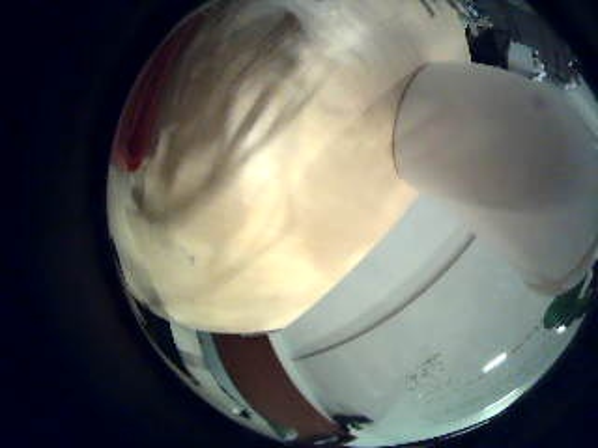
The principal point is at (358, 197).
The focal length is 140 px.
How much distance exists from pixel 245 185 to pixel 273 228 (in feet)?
0.15

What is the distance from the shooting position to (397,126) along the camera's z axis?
0.12 meters

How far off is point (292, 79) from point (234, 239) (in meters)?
0.13

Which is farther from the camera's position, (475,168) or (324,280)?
(324,280)

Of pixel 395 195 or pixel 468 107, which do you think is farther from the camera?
pixel 395 195

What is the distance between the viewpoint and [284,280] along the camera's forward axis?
6.31 inches

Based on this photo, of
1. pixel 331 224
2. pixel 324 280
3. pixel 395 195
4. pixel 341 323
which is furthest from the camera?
pixel 341 323

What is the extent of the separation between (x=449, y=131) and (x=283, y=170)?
4.60 inches

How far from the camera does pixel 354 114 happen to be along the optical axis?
0.09 metres

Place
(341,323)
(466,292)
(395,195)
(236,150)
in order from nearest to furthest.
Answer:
(236,150) → (395,195) → (466,292) → (341,323)

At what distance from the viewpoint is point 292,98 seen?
66 millimetres

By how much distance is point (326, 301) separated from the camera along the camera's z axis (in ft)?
2.49

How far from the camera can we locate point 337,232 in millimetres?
164

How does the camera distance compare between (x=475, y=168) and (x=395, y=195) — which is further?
(x=395, y=195)

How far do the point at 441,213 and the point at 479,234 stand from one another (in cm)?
56.9

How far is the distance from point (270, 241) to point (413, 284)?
0.67m

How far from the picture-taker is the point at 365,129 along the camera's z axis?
0.350 feet

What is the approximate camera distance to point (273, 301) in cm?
17.7

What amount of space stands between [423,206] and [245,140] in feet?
2.28

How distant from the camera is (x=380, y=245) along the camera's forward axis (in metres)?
0.70

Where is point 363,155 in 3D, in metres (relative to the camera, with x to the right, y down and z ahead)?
(0.004, -0.037, 0.121)

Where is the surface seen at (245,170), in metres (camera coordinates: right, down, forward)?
(-0.071, -0.017, 0.073)

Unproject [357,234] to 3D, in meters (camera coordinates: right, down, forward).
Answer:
(-0.001, 0.052, 0.194)
